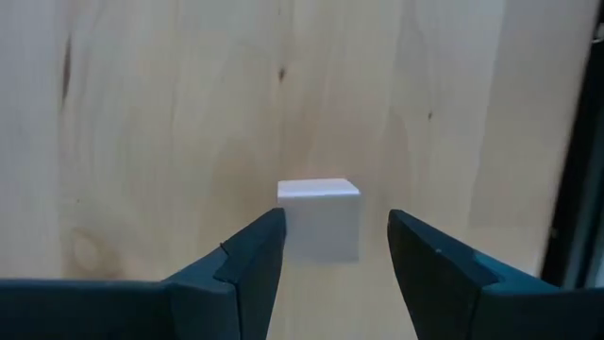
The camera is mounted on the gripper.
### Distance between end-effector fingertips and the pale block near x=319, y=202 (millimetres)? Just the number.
15

